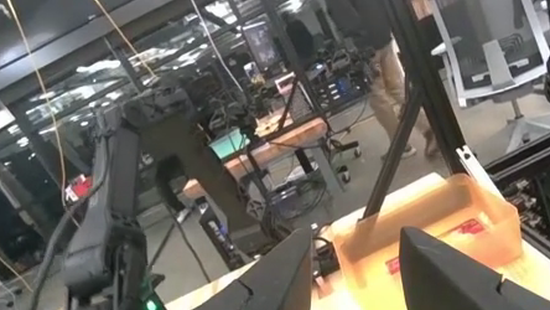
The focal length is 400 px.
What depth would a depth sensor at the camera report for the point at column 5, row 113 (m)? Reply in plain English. I'd say 4.53 meters.
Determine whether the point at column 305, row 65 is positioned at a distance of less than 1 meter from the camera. No.
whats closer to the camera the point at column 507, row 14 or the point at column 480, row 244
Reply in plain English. Looks like the point at column 480, row 244.
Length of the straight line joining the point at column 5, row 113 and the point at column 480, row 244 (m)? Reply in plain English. It comes to 5.08 meters.
